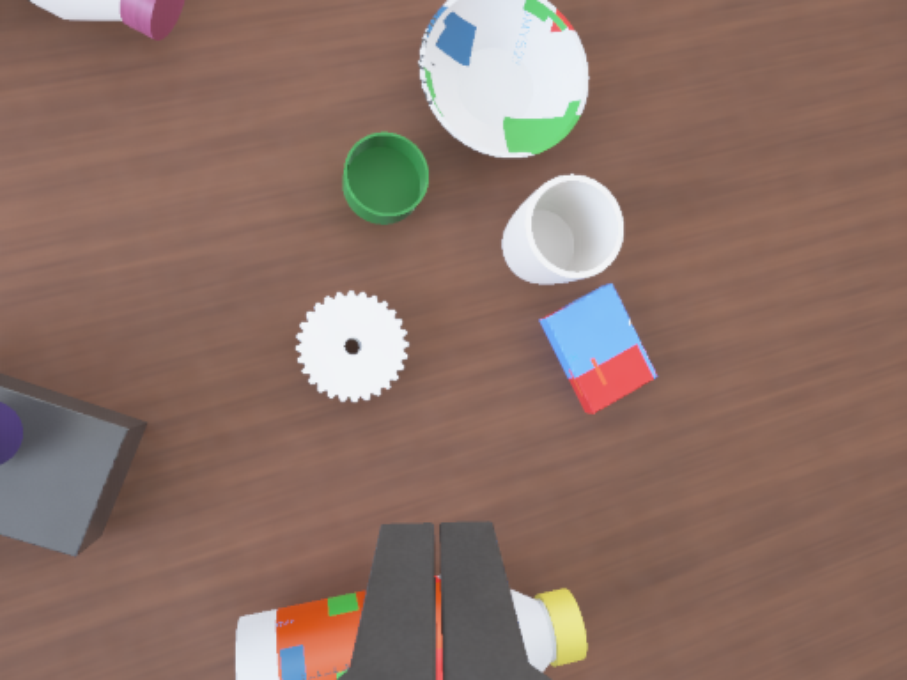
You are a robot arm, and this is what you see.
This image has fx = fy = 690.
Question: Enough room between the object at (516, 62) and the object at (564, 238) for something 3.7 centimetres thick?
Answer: no

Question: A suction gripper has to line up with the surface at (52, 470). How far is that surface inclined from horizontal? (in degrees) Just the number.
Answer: 0

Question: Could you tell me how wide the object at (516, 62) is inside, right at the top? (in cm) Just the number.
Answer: 7.8

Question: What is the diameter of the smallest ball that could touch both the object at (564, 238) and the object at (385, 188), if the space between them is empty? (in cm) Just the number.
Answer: 4.2

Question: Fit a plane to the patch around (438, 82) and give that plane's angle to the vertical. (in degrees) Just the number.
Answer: 46

